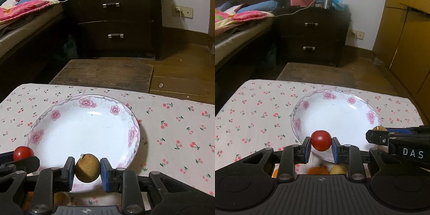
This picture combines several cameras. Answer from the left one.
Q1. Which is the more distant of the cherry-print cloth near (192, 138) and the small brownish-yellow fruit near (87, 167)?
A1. cherry-print cloth

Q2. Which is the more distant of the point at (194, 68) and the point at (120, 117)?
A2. point at (194, 68)

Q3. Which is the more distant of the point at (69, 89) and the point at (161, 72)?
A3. point at (161, 72)

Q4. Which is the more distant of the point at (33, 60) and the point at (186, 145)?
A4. point at (33, 60)

